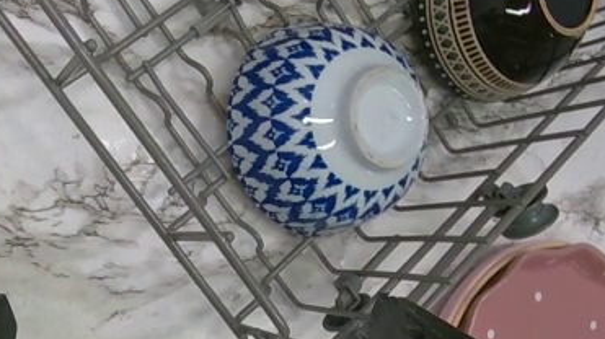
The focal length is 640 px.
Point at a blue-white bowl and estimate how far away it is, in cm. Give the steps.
Position in the image: (328, 113)
Opposite edges: (309, 26), (345, 227)
Size in the image = √((345 − 309)² + (227 − 26)²) = 204 px
Actual size ≈ 10.2 cm
Distance from the camera = focal length × actual size ÷ size in the image = 640 × 10.2 ÷ 204 = 32.0 cm
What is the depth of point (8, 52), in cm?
29.8
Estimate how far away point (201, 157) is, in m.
0.340
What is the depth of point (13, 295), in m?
0.302
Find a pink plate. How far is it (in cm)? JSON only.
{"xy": [566, 312], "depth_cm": 42.2}
